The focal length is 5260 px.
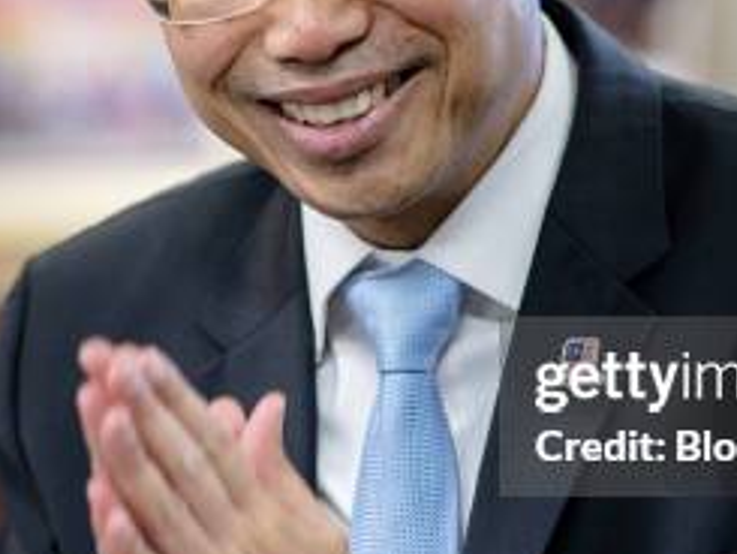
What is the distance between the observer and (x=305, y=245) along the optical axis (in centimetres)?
290

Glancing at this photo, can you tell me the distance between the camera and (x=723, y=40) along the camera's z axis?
5.79 m

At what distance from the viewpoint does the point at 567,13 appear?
115 inches

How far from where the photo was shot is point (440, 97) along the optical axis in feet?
8.56

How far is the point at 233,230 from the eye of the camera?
3003 mm

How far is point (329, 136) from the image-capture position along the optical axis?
8.50ft

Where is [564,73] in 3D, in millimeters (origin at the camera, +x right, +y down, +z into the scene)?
(106, -110, 2863)

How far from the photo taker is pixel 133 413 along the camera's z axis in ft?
7.67

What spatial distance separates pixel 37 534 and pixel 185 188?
0.84 feet

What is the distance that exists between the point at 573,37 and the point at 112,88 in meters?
3.17

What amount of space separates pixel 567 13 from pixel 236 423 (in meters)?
0.57

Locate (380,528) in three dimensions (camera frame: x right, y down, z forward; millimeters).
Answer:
(6, 128, 2694)

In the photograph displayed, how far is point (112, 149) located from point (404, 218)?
3272mm

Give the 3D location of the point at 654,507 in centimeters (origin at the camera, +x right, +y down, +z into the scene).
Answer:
(14, 11, 263)

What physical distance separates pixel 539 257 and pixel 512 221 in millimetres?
59

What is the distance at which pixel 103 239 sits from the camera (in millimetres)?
3056

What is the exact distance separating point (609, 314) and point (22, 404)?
0.45m

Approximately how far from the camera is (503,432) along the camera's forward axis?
2.64 metres
